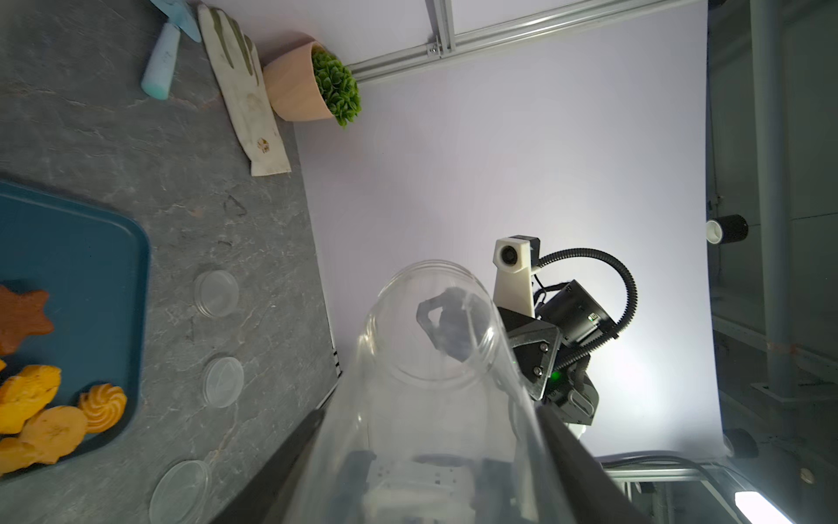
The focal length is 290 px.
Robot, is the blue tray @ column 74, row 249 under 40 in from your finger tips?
yes
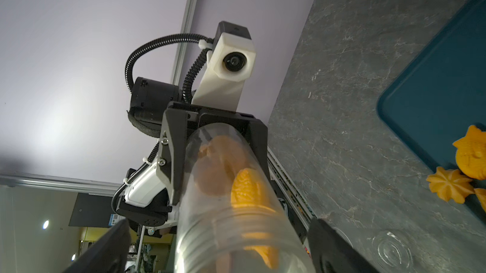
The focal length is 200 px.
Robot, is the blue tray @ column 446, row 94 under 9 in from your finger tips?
no
